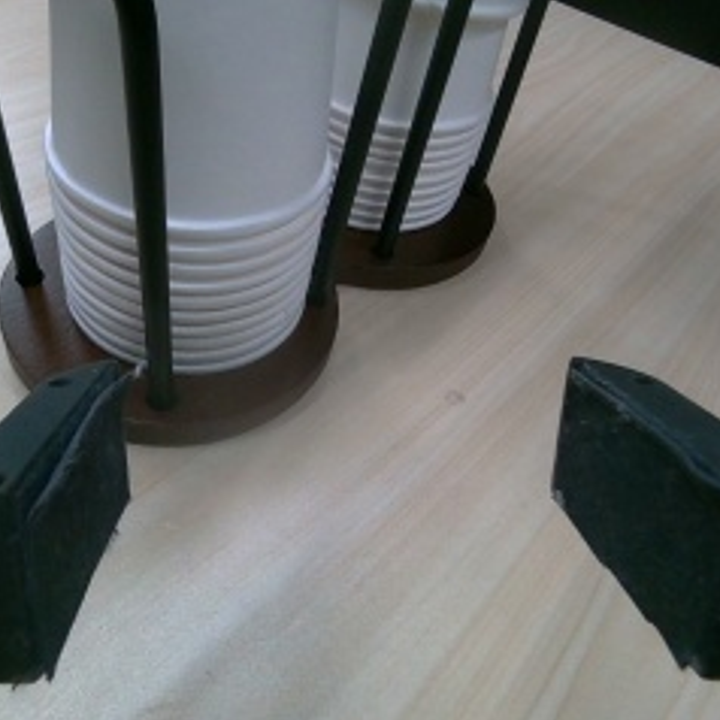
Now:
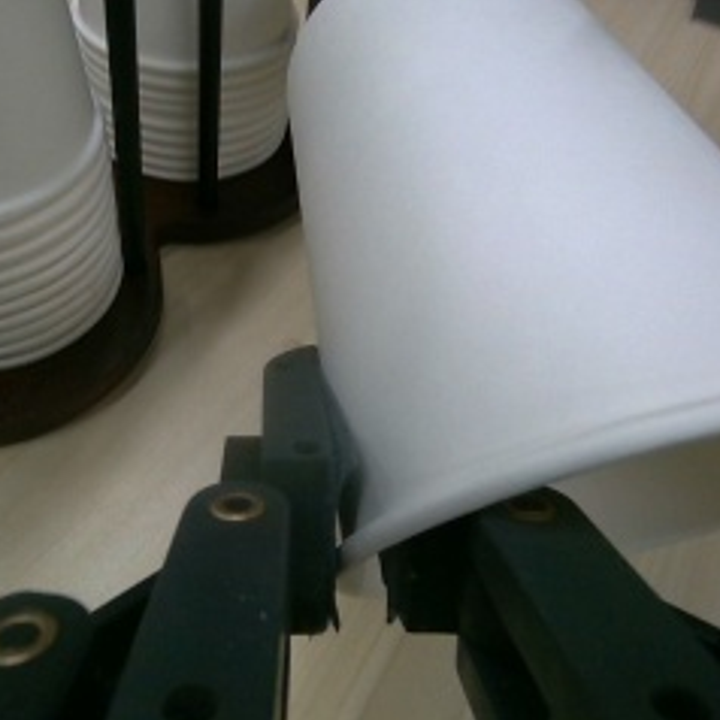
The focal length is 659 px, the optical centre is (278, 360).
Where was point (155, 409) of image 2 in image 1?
[323, 435]
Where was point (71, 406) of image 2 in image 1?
[250, 418]
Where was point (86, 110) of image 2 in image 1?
[321, 147]
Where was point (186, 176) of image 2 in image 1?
[368, 226]
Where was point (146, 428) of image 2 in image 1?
[314, 451]
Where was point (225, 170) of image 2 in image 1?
[406, 224]
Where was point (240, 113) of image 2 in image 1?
[427, 172]
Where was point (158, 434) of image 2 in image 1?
[325, 459]
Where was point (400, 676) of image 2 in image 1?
out of view
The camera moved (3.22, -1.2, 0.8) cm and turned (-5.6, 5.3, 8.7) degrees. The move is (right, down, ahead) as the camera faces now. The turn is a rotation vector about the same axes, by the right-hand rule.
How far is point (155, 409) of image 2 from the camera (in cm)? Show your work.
Match in image 1: (323, 435)
Lens distortion: small
With the camera's turn undone = (323, 435) rotated by (5.6, -5.3, -8.7) degrees = (268, 367)
Parallax in x = 268 − 155 = 113 px
Pixels from centre = 268 − 278 = -10 px
Depth = (focal length × move right − pixels from centre × move ahead) / parallax = (659 × 3.22 − (-10) × 0.8) / 113 = (2121.98 − (-8)) / 113 = 2129.98 / 113 = 18.8 cm
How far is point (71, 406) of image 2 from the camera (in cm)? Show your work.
Match in image 1: (250, 418)
Lens distortion: small
With the camera's turn undone = (250, 418) rotated by (5.6, -5.3, -8.7) degrees = (193, 362)
Parallax in x = 193 − 71 = 122 px
Pixels from centre = 193 − 278 = -85 px
Depth = (focal length × move right − pixels from centre × move ahead) / parallax = (659 × 3.22 − (-85) × 0.8) / 122 = (2121.98 − (-68)) / 122 = 2189.98 / 122 = 18.0 cm
